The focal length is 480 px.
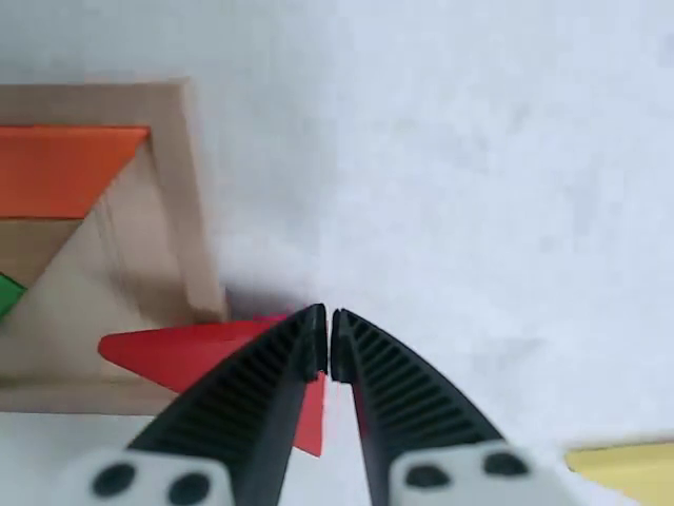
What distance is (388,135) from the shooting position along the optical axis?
126mm

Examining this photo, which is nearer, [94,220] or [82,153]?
[82,153]

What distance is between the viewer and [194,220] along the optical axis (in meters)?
0.143

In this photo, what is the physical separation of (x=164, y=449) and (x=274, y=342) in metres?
0.036

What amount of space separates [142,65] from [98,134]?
20 millimetres

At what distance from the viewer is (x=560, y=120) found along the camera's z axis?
12.1 centimetres

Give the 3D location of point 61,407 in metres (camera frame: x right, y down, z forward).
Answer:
(-0.106, 0.064, 0.190)

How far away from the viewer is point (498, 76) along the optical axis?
0.116 meters

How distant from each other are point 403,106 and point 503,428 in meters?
0.134

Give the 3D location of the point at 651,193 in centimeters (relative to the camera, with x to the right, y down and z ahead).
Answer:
(8.6, -1.4, 12.9)

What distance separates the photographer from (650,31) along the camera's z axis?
10.8cm

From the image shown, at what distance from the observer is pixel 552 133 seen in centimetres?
12.3

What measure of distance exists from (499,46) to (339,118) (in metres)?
0.041

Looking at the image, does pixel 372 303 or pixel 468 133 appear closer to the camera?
pixel 468 133

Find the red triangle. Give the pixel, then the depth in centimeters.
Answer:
(191,353), 14.6 centimeters

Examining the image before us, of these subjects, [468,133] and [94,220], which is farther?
[94,220]

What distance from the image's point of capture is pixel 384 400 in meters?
0.094

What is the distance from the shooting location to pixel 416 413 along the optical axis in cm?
9.0
